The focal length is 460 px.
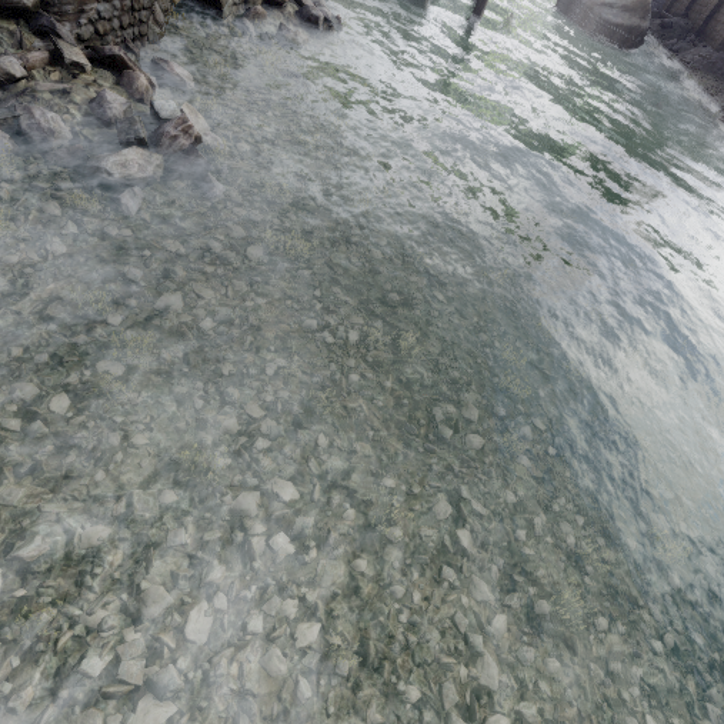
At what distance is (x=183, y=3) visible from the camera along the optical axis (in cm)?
966

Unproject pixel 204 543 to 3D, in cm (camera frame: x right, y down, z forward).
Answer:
(-127, 147, 384)

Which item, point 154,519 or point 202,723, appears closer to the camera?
point 202,723

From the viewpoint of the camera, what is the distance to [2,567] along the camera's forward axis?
3310mm

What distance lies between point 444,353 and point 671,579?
3729 mm

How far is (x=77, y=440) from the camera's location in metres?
3.96

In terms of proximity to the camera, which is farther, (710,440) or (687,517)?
(710,440)

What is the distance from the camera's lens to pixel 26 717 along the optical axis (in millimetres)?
2939

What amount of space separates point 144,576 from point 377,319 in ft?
12.5

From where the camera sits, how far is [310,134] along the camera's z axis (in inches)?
336

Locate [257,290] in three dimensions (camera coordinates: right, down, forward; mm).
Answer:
(-1275, -893, 5692)

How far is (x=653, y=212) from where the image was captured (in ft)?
42.4

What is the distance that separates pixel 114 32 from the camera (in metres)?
7.02

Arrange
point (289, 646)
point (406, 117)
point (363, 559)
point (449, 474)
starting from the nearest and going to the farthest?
point (289, 646) < point (363, 559) < point (449, 474) < point (406, 117)

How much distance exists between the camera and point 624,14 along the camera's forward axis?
29478mm

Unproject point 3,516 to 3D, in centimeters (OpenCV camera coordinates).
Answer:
(-258, 111, 348)

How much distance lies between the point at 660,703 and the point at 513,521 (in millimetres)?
2001

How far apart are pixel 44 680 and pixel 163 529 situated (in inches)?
42.4

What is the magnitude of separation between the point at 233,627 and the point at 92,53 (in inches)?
301

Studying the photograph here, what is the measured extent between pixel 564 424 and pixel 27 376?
20.0 feet

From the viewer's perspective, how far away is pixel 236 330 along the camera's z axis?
5204 millimetres

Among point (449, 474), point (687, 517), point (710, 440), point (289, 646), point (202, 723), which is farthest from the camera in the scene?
point (710, 440)

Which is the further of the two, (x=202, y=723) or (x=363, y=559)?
(x=363, y=559)
